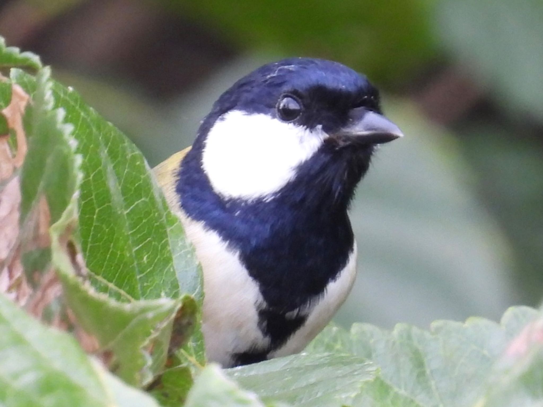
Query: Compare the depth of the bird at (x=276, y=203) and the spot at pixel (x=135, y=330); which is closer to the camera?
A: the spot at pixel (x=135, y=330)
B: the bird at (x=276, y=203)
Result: A: the spot at pixel (x=135, y=330)
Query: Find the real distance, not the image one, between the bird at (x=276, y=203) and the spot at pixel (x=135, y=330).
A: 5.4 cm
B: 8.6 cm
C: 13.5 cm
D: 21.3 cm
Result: B: 8.6 cm
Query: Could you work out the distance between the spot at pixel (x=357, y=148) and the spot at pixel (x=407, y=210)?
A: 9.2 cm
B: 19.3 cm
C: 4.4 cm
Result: A: 9.2 cm
